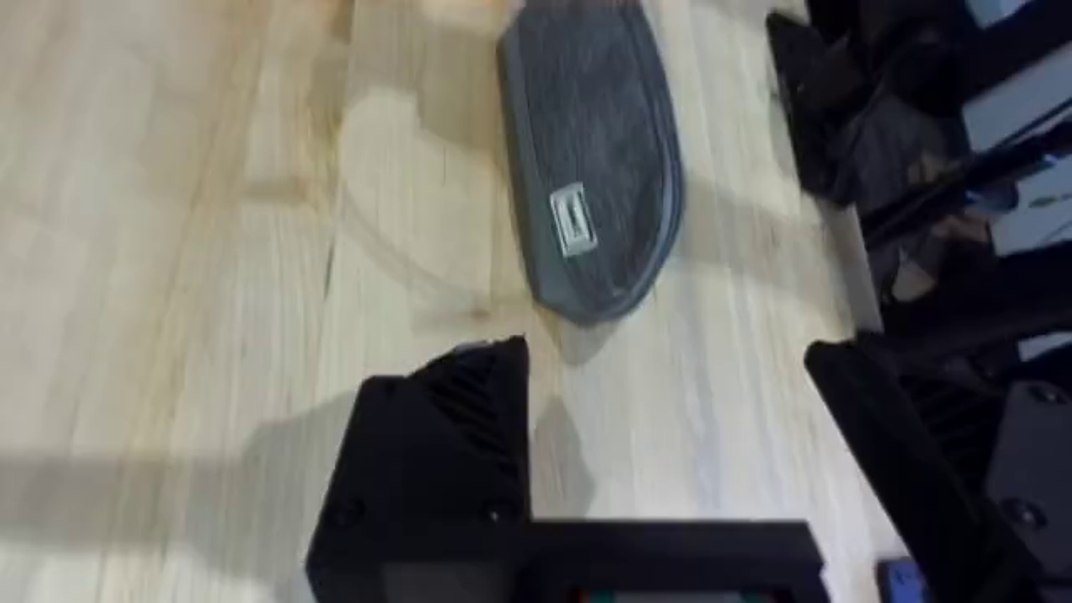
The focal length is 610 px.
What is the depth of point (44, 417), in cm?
24.3
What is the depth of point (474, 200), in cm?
36.9
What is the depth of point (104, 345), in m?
0.260
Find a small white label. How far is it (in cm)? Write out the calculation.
Location: (578, 240)
Edge pixels: (564, 187), (581, 252)
Apparent size = √((581 - 564)² + (252 - 187)²) = 67 px
Actual size ≈ 3.9 cm
Depth = focal length · actual size / apparent size = 610 · 3.9 / 67 = 35.5 cm
